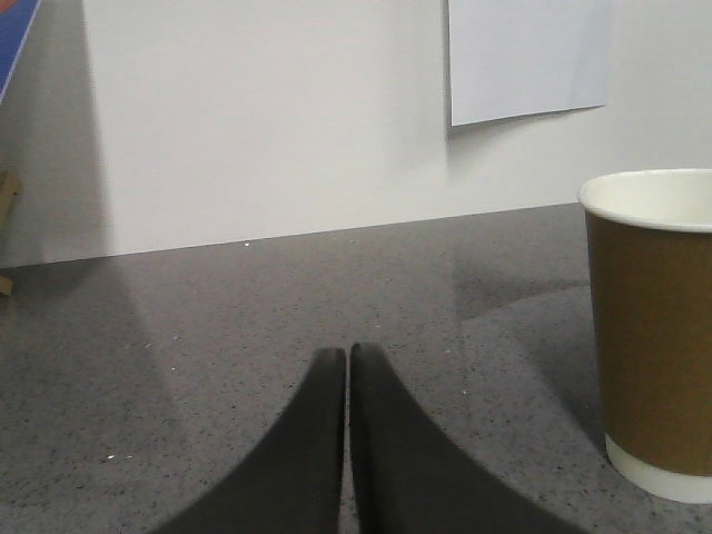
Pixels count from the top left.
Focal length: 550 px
distance between the cup located at 653,333 and the spot at pixel 453,186: 46.3 centimeters
lens-to-spot at pixel 473,159 distance: 66.0 centimeters
the cup located at 653,333 depth from viewpoint: 21.7 centimeters
the spot at pixel 197,466 or the spot at pixel 431,20 in front: the spot at pixel 197,466
closer to camera (the spot at pixel 453,186 vs the spot at pixel 436,463): the spot at pixel 436,463
distance camera to the spot at pixel 171,154: 65.1 centimeters
estimated depth of the spot at pixel 398,111: 64.2 centimeters
